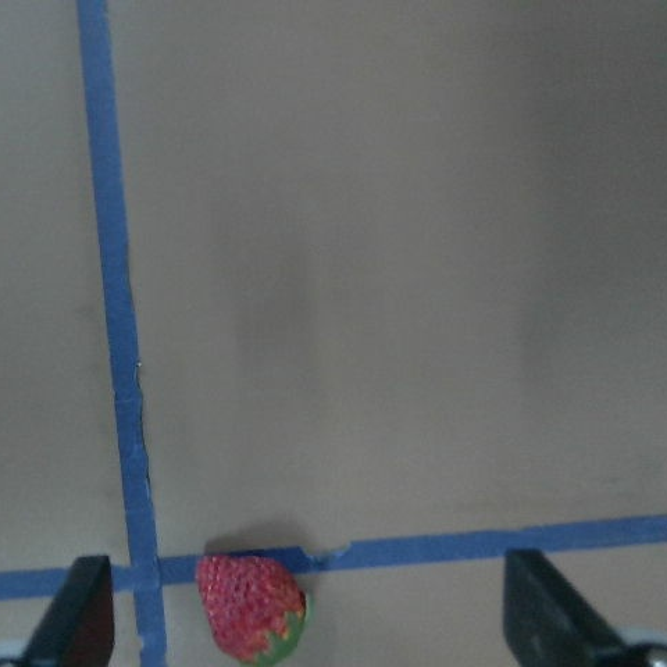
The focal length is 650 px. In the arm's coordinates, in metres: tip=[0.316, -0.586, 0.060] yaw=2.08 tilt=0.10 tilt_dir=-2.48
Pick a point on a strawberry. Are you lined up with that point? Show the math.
Strawberry: at (254, 603)
Going straight down, the gripper lands at: (295, 505)
Offset right in the image ~ -0.014 m
Offset up in the image ~ -0.023 m
Image right, in the arm's axes = (cos(yaw), sin(yaw)) = (cos(2.08), sin(2.08)) = (-0.487, 0.873)
Image up, in the arm's axes = (-sin(yaw), cos(yaw)) = (-0.873, -0.487)
Move = offset right * image right + offset up * image up = -0.014 * (-0.487, 0.873) + (-0.023) * (-0.873, -0.487) = (0.027, -0.001) m
New position = tip + move = (0.316, -0.586) + (0.027, -0.001) = (0.343, -0.587) m
Length of the move = sqrt(0.027**2 + (-0.001)**2) = 0.027 m
Lined up (within 0.02 m)? 0.027 >= 0.02, so no
